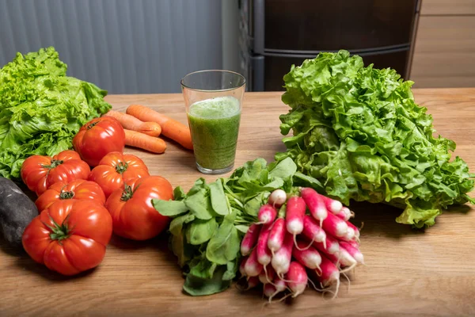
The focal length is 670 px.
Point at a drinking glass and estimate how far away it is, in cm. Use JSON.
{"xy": [214, 116], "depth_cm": 85.8}
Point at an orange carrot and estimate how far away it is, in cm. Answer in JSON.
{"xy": [165, 124], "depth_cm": 99.6}
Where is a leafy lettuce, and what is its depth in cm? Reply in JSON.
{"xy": [369, 139], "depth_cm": 75.5}
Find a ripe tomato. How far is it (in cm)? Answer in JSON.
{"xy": [69, 236], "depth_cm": 70.5}
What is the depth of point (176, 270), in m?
0.731
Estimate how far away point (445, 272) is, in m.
0.720
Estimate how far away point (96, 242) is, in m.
0.710
